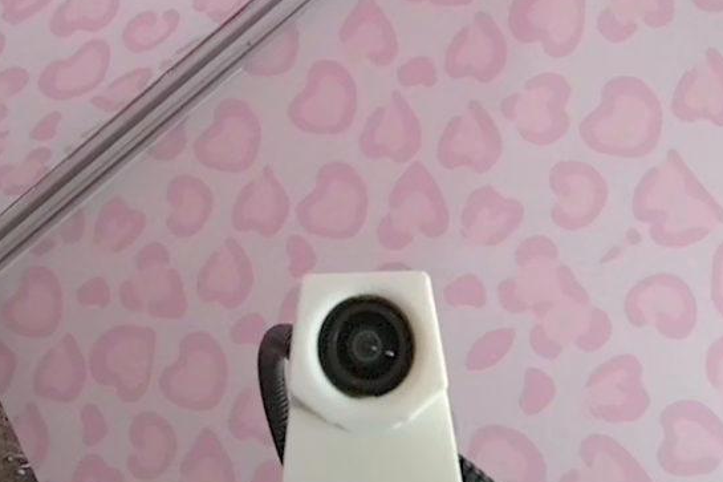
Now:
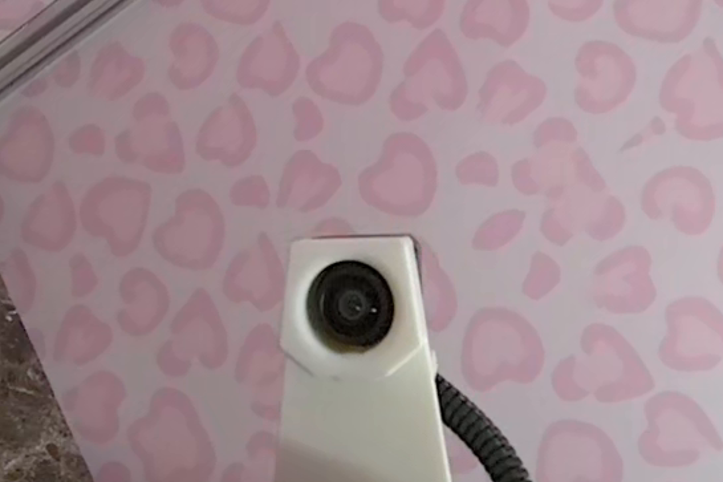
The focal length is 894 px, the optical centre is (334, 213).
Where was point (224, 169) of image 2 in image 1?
[224, 309]
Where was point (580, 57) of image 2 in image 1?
[553, 177]
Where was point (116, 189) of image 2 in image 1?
[122, 337]
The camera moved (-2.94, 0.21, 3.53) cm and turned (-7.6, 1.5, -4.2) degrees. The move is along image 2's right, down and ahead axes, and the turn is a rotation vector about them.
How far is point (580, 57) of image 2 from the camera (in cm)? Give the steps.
Same point in image 1: (553, 177)
Lens distortion: small, but non-square pixels can throw off triangulation
Depth ≈ 77.7 cm
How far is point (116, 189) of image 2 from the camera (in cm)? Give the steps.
Same point in image 1: (122, 337)
Lens distortion: small, but non-square pixels can throw off triangulation
Depth ≈ 87.1 cm
